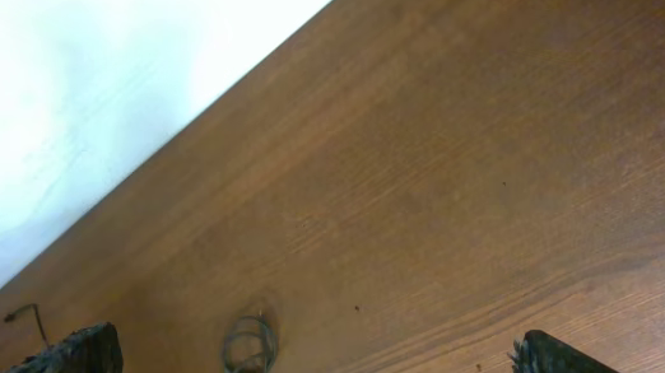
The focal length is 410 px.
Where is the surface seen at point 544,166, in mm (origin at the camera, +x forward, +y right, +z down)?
(405, 206, -19)

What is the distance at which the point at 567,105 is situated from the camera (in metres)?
0.404

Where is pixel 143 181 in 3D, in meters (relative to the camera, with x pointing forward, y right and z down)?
(0.615, -0.285, -0.007)

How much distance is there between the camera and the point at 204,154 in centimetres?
57.4

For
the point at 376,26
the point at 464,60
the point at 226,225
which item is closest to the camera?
the point at 464,60

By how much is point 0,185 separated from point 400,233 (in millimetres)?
502

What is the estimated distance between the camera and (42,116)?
45.2 centimetres

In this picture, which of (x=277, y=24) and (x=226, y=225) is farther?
(x=226, y=225)

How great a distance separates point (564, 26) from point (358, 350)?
1.303 feet

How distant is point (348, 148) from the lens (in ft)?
1.605

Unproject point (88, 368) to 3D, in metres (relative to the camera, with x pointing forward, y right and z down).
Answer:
(0.080, -0.049, 0.036)

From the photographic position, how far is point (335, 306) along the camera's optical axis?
472mm

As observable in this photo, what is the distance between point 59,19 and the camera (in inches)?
14.56

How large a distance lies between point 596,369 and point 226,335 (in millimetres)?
515

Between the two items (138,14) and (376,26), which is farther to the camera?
(376,26)

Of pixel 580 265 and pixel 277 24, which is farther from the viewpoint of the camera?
pixel 277 24

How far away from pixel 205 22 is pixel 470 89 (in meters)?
0.296

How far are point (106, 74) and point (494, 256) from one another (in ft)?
1.485

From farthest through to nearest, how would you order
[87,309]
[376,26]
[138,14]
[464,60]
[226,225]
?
[87,309] > [226,225] > [376,26] > [464,60] > [138,14]

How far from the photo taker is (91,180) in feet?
1.938

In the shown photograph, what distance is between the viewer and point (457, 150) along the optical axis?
439 millimetres

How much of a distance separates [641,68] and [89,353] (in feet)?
1.546

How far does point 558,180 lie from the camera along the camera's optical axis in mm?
399
